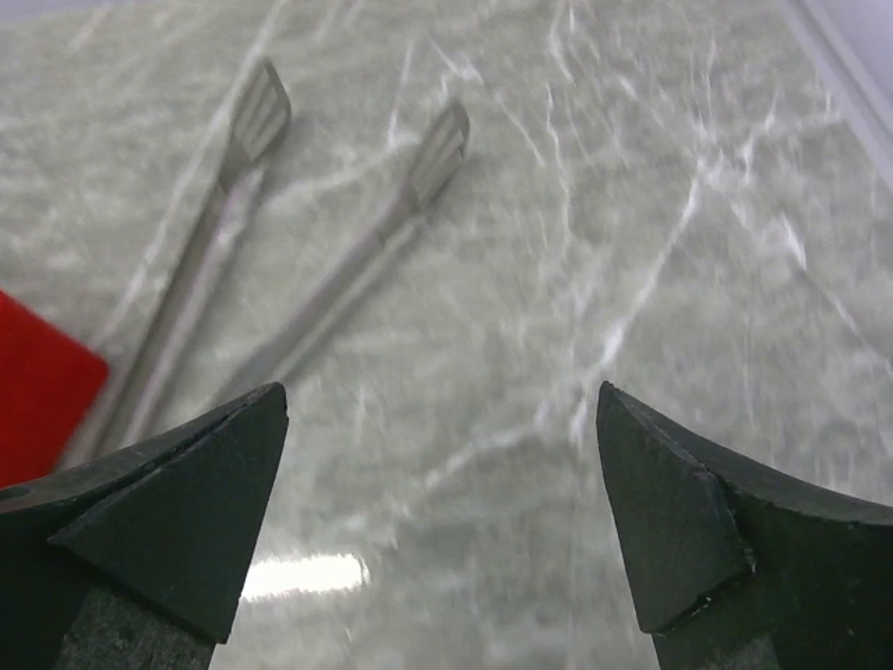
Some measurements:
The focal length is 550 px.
Prompt: what's the forward distance to the red box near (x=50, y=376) from the fingertips along the gripper's pointing direction
Response: 5.3cm

Prompt: how far sideways is the red box from the tool tip
Response: Left by 17.1cm

